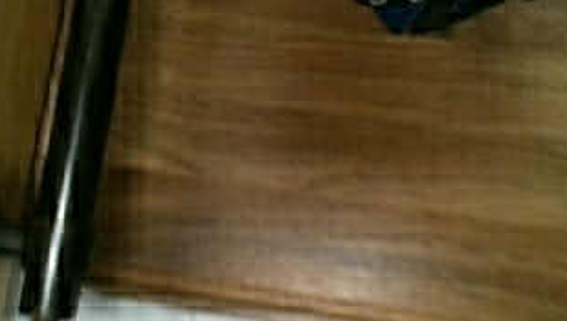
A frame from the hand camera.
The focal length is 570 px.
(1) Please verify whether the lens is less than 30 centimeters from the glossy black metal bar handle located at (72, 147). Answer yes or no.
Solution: Yes
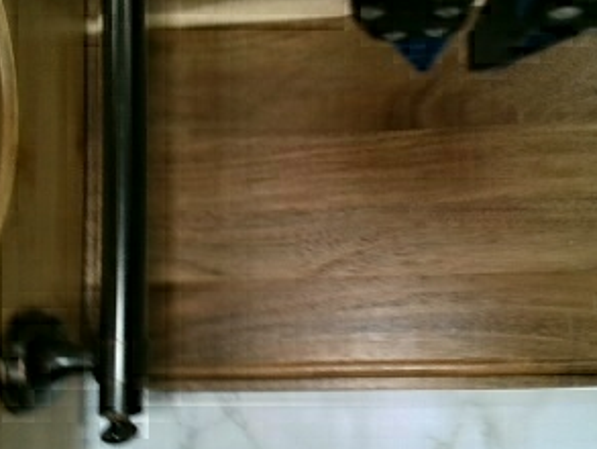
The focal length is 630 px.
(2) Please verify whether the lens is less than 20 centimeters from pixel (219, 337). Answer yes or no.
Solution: No
